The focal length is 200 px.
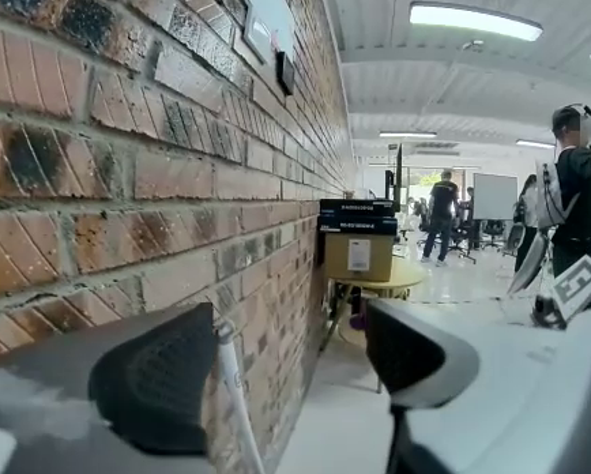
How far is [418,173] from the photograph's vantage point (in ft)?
13.020

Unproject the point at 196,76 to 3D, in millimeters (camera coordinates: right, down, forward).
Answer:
(-120, -189, 185)

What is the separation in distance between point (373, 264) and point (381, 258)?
0.049 meters

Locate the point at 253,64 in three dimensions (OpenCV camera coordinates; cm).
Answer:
(-7.6, -31.4, 29.2)

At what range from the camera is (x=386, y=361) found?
9.5 cm

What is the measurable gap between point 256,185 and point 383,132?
13.505 feet

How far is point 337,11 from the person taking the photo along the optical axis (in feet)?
3.935

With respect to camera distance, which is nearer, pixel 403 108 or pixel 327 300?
pixel 327 300

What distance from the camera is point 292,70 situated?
43.2cm

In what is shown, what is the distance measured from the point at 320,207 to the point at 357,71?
2439mm

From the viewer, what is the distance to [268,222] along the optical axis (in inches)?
17.49

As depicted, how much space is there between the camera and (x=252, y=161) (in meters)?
0.346

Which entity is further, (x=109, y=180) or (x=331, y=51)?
(x=331, y=51)

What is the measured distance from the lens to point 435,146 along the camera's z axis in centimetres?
370.0

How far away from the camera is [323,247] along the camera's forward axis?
3.359 feet

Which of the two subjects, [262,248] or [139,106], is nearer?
[139,106]

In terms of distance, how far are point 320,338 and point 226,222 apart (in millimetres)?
1324
